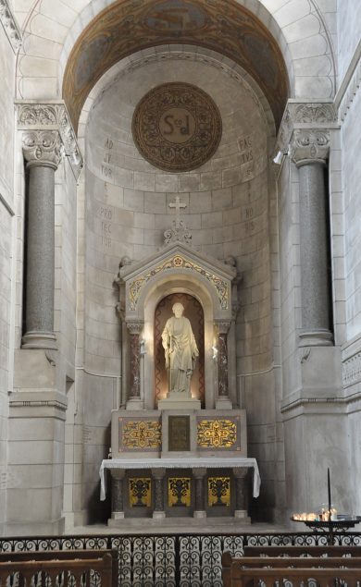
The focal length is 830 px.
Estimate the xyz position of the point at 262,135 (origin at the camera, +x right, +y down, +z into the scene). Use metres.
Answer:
(1.76, -3.41, 17.92)

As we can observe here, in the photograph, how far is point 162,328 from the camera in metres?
18.3

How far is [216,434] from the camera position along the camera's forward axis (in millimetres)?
16109

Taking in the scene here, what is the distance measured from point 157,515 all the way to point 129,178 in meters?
7.58

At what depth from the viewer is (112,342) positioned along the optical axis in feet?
58.6

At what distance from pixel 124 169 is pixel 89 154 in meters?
1.32

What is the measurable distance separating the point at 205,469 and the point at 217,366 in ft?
8.51

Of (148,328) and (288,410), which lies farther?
(148,328)

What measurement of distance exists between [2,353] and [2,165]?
2.99m

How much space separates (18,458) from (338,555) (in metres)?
6.84

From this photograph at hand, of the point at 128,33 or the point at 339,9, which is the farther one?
the point at 128,33

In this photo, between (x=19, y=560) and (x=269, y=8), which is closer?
(x=19, y=560)

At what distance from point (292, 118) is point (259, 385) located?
18.9 feet

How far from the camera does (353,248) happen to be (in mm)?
12906

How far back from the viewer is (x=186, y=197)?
62.8ft

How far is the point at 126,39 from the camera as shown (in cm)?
1730

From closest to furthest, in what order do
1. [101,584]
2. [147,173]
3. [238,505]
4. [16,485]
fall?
[101,584]
[16,485]
[238,505]
[147,173]

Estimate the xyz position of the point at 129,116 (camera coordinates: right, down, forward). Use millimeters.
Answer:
(-1161, -3994, 18812)

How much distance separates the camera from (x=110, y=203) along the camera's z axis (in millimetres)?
18375

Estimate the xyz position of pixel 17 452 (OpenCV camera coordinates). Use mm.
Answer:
(-2594, 2527, 13219)

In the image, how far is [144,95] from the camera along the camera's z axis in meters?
18.9

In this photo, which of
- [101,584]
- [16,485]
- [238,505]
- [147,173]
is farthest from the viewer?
[147,173]

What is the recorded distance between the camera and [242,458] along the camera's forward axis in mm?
15547
